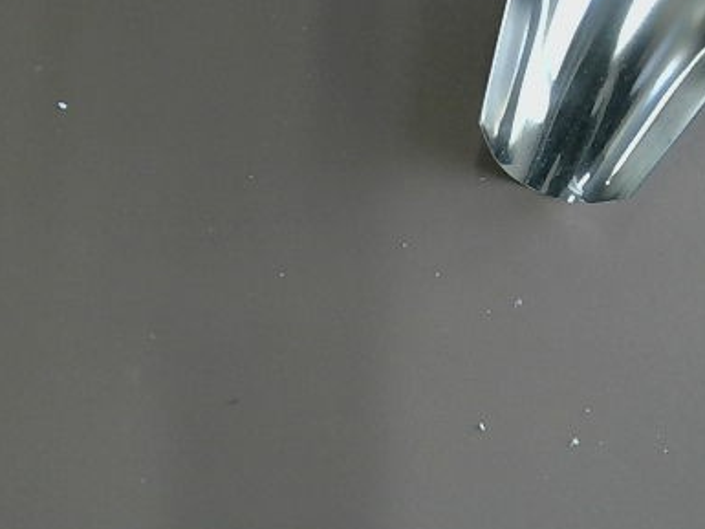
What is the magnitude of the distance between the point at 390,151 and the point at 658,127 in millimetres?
111

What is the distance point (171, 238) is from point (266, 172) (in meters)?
0.05

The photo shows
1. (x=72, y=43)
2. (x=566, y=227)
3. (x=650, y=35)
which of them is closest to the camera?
(x=650, y=35)

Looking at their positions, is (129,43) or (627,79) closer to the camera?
(627,79)

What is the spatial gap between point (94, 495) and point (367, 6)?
24.2 centimetres

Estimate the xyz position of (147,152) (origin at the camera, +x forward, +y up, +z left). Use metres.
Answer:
(0.374, 0.048, 0.088)

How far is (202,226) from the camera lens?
37.2cm

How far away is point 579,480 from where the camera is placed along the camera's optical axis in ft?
1.17

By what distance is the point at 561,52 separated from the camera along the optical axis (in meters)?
0.33

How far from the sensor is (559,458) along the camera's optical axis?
0.36 meters

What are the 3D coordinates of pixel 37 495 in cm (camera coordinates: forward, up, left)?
(38.7, -10.0, 13.6)

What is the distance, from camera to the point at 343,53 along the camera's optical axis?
1.184 feet

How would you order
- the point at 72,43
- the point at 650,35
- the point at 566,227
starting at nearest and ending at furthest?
the point at 650,35, the point at 566,227, the point at 72,43

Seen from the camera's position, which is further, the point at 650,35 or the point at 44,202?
the point at 44,202

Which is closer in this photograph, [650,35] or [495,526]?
[650,35]

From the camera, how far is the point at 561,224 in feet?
1.16

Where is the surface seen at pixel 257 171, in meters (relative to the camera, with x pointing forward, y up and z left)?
(0.368, 0.040, 0.041)

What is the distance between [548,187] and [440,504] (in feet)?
0.47

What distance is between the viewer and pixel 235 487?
1.232 ft

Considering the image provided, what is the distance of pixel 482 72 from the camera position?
35.4cm

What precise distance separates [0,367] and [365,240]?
0.551 feet

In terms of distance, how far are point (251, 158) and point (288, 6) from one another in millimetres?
67

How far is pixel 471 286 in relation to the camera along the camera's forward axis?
1.175ft
